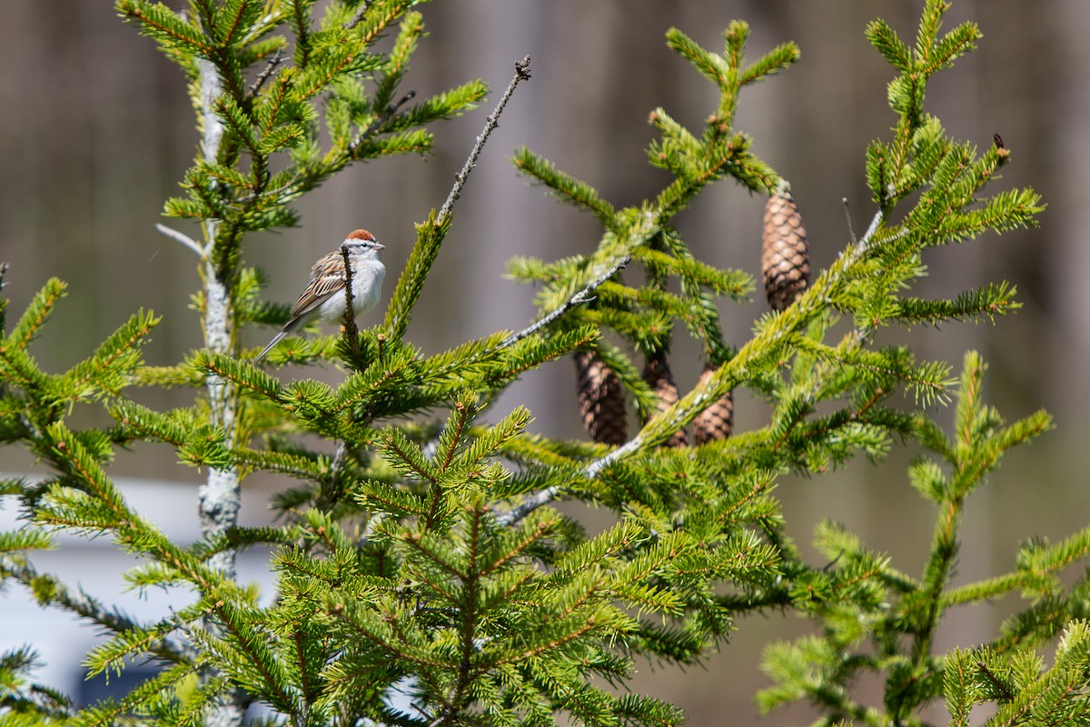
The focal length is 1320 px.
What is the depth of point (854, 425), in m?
1.056
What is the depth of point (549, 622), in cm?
79.4
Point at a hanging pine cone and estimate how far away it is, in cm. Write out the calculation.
Position in the image: (784, 250)
Opposite edges: (783, 184), (785, 307)
Size in the image = √((785 − 783)² + (307 − 184)²) = 123 px
Real size ≈ 10.5 cm
Depth = focal length × real size / size in the image = 1320 × 10.5 / 123 = 112.7 cm
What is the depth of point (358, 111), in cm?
112.7
